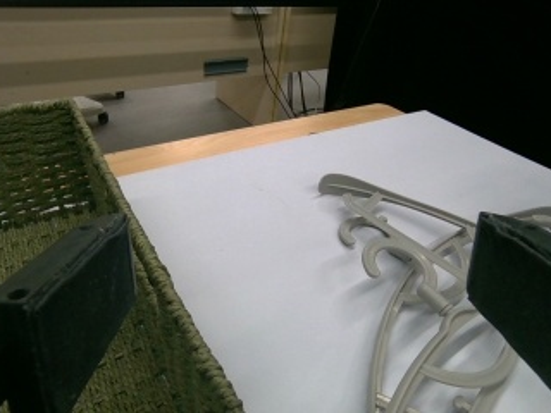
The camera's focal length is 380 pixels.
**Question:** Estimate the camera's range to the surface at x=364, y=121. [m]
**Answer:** The camera is 0.690 metres from the surface at x=364, y=121.

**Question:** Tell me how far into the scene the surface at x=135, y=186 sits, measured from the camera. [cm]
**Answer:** It's about 42.8 centimetres away.

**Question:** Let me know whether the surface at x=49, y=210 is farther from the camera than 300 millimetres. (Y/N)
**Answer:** Y

